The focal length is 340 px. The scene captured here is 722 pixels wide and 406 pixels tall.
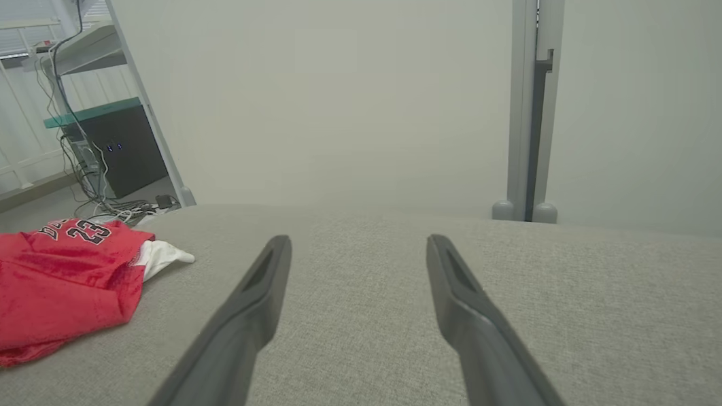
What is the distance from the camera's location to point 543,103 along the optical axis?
54.9 centimetres

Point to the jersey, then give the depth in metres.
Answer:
(32, 289), 0.259 metres

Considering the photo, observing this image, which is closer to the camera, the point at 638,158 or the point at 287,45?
the point at 638,158

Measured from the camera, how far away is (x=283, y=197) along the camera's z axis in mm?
896

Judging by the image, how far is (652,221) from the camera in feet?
1.791

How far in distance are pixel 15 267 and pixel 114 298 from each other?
8.7 centimetres

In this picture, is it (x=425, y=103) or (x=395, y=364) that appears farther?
(x=425, y=103)

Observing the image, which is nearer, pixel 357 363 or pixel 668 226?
pixel 357 363

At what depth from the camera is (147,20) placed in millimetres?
817

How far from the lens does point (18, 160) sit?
2.076 m

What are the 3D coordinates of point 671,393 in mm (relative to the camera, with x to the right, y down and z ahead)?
(150, 92, 155)

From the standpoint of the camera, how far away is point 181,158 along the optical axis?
1.005 meters

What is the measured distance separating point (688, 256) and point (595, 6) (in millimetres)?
386

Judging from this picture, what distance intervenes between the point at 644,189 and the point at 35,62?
7.069 feet

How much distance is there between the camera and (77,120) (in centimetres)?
159.2

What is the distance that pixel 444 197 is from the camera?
0.697 m

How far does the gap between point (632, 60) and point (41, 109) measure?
10.069ft

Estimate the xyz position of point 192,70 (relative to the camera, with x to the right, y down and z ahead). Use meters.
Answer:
(-0.419, -0.330, 0.833)
